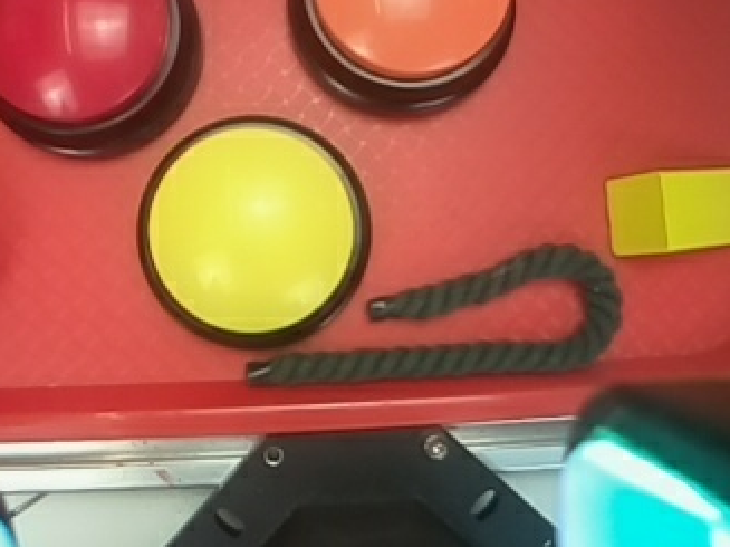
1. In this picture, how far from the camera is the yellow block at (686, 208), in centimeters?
About 29.0 cm.
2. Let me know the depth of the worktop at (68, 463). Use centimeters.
About 28.5 cm.
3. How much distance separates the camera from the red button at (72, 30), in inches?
About 9.8 in.
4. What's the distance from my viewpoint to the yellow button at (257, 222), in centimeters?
About 25.2 cm.
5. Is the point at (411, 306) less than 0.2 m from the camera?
No.
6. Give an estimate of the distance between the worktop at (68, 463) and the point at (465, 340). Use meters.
About 0.165 m.
